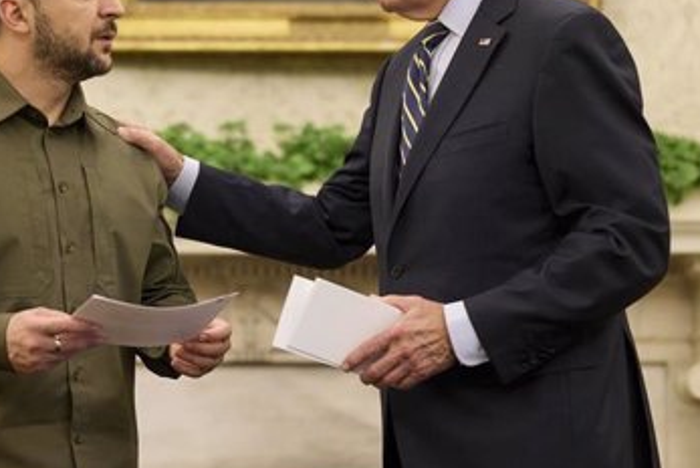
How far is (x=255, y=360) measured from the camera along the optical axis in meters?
5.32

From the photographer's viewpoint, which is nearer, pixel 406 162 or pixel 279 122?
pixel 406 162

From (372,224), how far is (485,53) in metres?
0.60

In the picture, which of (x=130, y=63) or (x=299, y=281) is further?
(x=130, y=63)

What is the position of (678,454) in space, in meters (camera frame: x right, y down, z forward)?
(0.97, 0.65, 5.30)

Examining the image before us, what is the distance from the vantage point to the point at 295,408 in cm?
534

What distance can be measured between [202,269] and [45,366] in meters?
2.73

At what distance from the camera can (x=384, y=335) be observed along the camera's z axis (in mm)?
2727

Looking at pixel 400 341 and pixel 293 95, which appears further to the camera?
pixel 293 95

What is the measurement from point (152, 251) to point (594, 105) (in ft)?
2.55

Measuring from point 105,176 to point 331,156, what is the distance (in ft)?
7.66

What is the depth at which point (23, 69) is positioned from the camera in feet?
9.39

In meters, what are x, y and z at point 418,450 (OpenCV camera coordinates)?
(0.11, 0.35, 2.84)

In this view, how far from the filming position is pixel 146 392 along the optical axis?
5319 mm

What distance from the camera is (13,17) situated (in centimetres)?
288

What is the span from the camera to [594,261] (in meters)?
2.71

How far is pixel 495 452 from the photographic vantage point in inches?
109

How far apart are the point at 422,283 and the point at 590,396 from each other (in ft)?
1.05

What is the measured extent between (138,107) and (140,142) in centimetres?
232

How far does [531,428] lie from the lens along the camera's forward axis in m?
2.77

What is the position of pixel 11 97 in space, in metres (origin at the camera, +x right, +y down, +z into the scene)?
(-0.55, -0.22, 2.81)
